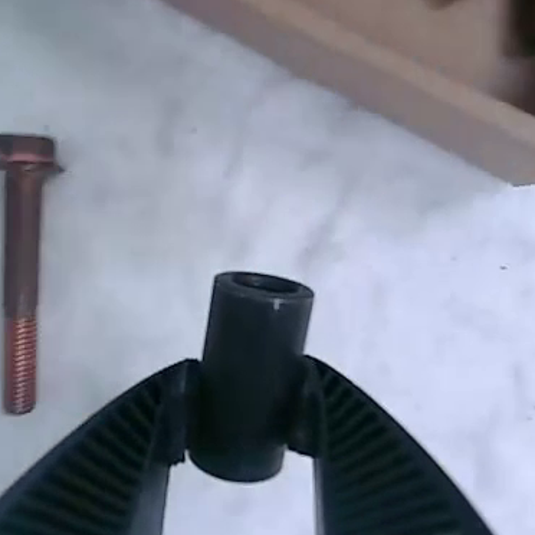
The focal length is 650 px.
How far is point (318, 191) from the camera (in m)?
0.175
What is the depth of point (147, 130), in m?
0.174
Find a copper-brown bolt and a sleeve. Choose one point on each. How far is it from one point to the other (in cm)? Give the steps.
Copper-brown bolt: pixel (20, 278), depth ≈ 17.2 cm
Sleeve: pixel (259, 324), depth ≈ 11.5 cm
Gap across the image ≈ 6.4 cm
Depth gap = 17.2 − 11.5 = 5.7 cm
Distance = √(gap across the image² + depth gap²) = √(6.4² + 5.7²) = 8.6 cm
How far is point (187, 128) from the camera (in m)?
0.174
